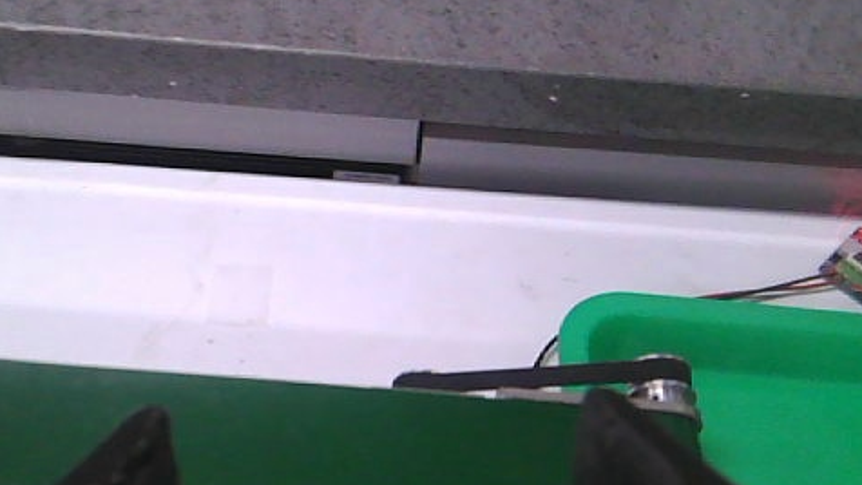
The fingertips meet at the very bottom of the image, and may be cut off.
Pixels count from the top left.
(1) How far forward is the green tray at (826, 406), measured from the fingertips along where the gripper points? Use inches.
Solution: Roughly 11.0 inches.
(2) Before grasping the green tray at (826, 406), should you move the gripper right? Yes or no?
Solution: Yes.
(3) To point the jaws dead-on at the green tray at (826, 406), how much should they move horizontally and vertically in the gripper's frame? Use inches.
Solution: Right 8.5 inches, down 6.5 inches.
